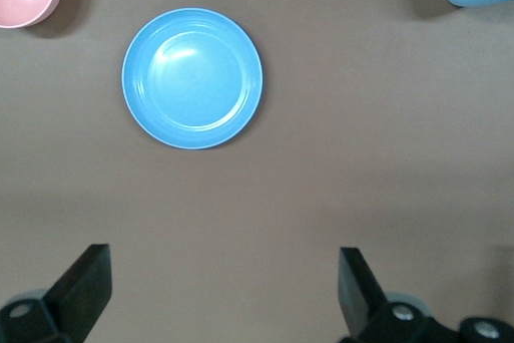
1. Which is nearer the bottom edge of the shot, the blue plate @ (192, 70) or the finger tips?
the finger tips
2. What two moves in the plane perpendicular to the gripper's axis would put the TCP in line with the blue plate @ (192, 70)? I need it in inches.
left by 2.9, up by 3.0
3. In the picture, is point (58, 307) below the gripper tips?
yes
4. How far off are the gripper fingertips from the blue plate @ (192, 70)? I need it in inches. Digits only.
16.8
